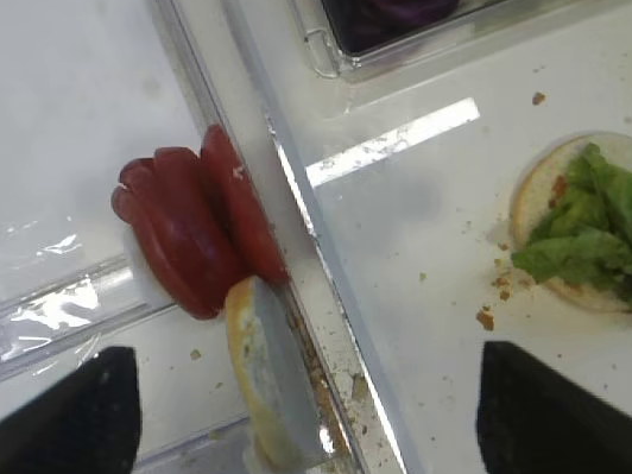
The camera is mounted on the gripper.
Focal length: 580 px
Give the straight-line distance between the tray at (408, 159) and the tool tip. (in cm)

20.8 cm

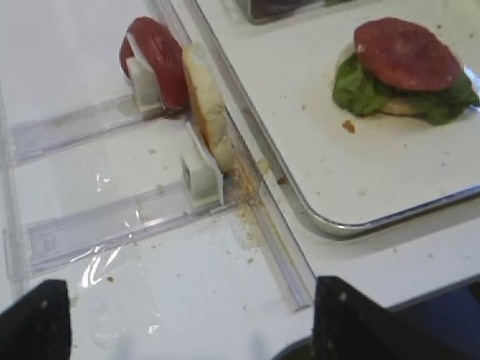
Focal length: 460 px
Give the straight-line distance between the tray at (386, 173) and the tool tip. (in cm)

25.5 cm

